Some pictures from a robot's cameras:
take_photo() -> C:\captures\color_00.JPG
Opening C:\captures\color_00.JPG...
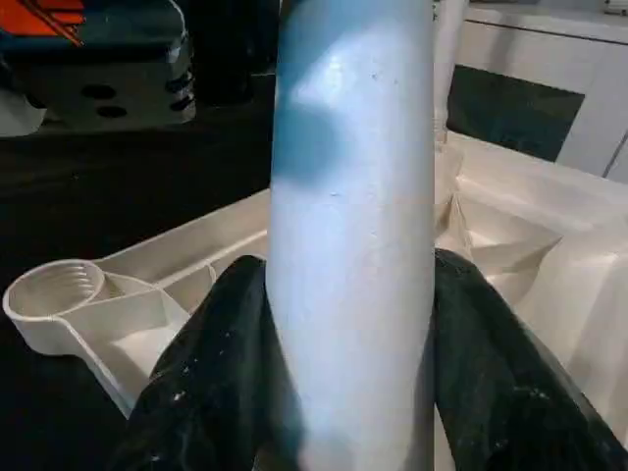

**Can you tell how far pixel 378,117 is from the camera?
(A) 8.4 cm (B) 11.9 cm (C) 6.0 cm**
A

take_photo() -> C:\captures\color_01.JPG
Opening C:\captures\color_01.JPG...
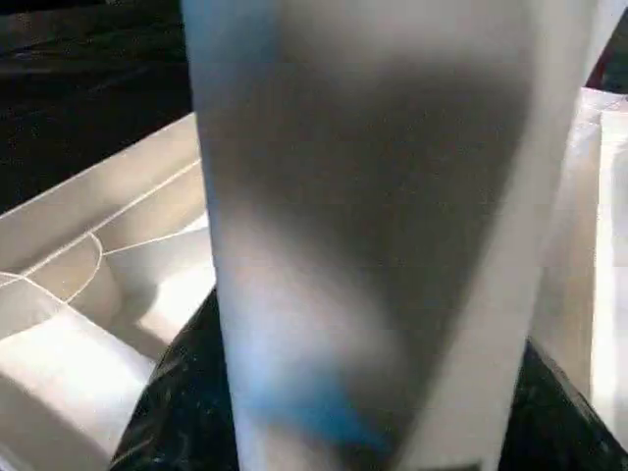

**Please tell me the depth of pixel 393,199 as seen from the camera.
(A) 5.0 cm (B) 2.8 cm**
A

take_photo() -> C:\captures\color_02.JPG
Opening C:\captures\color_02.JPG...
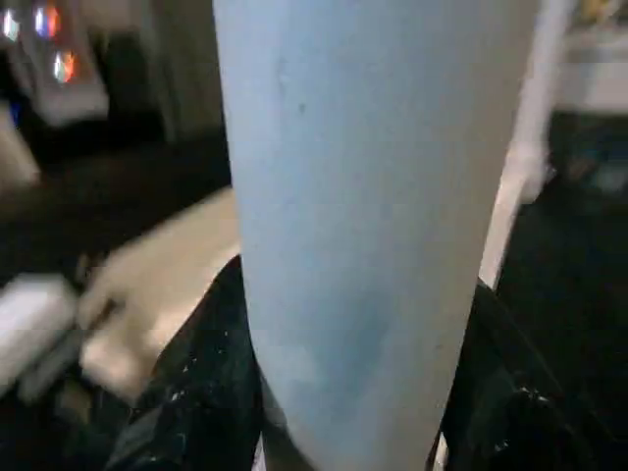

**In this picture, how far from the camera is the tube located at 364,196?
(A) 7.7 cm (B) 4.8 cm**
B

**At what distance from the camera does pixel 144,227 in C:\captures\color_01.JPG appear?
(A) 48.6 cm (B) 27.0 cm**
B

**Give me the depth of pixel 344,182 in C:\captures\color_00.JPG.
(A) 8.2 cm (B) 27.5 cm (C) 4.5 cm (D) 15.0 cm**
A

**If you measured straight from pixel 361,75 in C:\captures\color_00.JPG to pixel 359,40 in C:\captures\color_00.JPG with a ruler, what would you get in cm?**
0.8 cm

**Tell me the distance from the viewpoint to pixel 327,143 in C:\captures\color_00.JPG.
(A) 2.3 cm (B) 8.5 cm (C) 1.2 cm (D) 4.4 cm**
B

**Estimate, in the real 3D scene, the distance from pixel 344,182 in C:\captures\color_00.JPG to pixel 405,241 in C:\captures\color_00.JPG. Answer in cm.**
1.8 cm

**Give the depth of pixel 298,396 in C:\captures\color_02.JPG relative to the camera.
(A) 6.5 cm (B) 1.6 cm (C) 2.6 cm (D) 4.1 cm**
A

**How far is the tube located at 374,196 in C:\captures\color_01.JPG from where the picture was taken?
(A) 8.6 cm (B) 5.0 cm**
B

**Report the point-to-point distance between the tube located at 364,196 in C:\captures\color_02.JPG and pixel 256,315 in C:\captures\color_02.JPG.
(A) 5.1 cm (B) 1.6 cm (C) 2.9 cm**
C

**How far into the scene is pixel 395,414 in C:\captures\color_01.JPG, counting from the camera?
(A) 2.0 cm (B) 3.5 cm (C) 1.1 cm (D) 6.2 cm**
D

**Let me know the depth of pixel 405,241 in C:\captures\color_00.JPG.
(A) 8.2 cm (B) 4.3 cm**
A

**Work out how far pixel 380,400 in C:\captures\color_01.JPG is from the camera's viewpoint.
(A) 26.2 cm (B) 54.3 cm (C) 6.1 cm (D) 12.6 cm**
C

